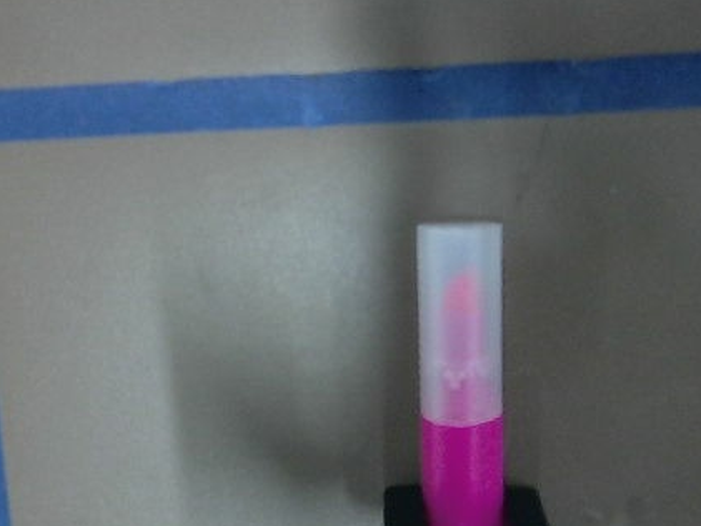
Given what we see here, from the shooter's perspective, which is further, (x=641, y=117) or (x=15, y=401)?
(x=15, y=401)

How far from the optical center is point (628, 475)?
149 mm

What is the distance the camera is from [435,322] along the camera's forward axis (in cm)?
14.2

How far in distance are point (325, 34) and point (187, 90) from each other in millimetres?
28

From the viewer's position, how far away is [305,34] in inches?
5.70

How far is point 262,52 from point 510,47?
0.05m

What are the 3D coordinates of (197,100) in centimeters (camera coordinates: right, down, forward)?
(-2.9, -3.1, 14.9)

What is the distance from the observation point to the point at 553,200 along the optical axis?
0.14 meters

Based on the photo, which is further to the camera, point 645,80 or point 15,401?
point 15,401

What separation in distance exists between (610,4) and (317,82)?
56 mm

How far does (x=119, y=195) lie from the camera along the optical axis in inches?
6.02

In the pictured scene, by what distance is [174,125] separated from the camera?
0.492 ft

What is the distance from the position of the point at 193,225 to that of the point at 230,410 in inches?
1.48

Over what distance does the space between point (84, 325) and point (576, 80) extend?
0.11 meters

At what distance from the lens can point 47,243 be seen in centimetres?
15.6

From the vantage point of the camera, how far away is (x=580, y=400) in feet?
0.49

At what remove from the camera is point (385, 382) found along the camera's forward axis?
0.499 ft

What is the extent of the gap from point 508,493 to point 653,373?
3.6 cm

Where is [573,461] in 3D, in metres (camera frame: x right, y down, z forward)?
(0.044, 0.039, 0.150)

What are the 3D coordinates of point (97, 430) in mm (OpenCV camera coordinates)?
(-51, 34, 160)
